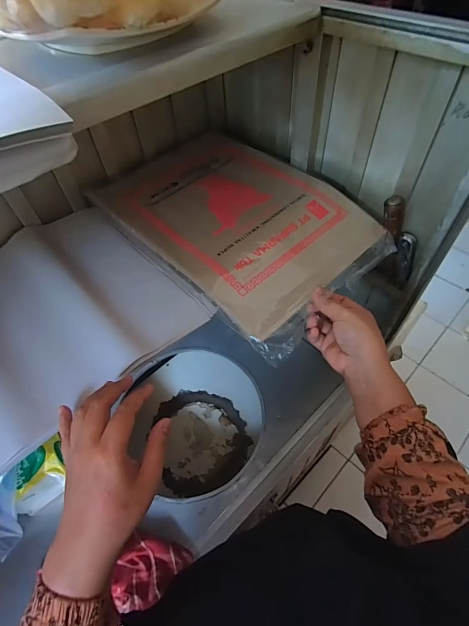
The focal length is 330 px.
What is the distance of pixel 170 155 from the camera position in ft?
2.070

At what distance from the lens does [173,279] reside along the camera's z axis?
0.465 metres

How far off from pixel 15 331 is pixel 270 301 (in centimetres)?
31.8

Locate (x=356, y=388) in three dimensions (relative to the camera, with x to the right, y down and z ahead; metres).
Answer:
(0.141, 0.087, 0.383)

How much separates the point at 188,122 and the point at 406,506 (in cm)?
67.9

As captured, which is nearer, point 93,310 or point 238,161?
point 93,310

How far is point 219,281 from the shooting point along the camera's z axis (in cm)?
43.8

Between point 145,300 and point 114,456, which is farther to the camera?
point 145,300

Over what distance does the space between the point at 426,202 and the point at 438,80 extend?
14.7 cm

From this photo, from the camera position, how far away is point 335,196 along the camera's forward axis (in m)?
0.529

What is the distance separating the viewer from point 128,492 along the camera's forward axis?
0.273 metres

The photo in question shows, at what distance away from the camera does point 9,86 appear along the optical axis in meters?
0.267

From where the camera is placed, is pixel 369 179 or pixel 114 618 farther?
pixel 369 179

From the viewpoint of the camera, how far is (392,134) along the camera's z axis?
45.3 cm

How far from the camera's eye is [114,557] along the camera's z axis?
26.6cm

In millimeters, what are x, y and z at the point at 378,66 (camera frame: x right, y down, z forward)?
(179, -307, 415)

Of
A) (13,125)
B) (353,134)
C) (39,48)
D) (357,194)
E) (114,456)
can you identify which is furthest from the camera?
(357,194)

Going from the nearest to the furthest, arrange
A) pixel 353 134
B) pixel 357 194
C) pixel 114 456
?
pixel 114 456 → pixel 353 134 → pixel 357 194

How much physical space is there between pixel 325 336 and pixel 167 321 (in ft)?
0.680

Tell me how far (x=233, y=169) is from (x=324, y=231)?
20.7 cm

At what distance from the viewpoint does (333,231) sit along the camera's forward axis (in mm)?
494

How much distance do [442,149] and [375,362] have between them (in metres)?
0.287

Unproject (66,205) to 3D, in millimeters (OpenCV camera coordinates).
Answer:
(-283, -181, 559)
